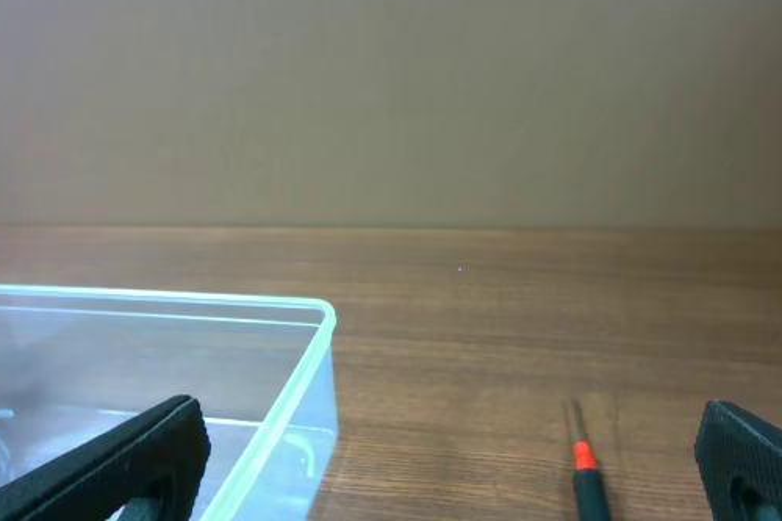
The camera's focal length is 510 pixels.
How far should the hand move laterally to line up with the container at (x=77, y=355) (centimeters)? Roughly is fine.
=> Left by 27cm
Tell me the along-axis distance from the gripper's tips to the container at (x=77, y=355). In centimeters, please. Roughly is fine.
=> 22cm
